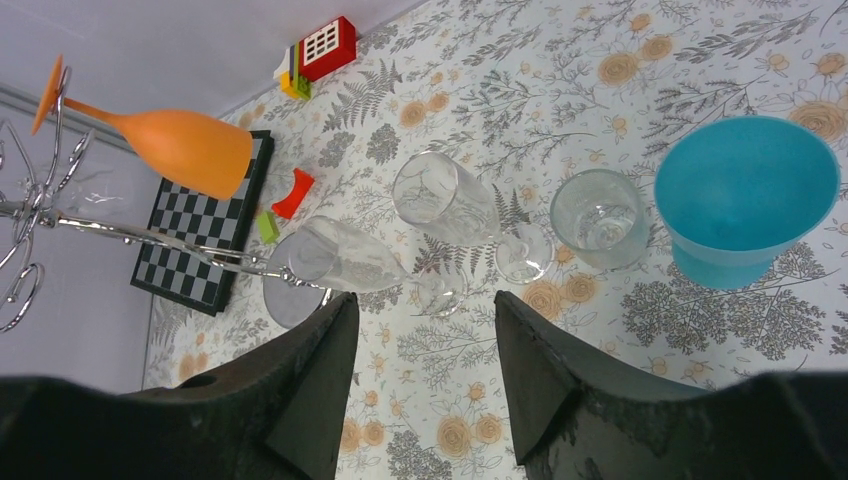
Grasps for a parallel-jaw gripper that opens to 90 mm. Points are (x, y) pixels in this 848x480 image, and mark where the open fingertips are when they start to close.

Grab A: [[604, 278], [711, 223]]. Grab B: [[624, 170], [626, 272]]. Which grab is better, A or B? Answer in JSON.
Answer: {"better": "B", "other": "slips"}

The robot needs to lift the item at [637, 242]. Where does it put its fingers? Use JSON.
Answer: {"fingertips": [[557, 253], [655, 200]]}

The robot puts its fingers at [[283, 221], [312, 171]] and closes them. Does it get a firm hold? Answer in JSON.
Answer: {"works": true}

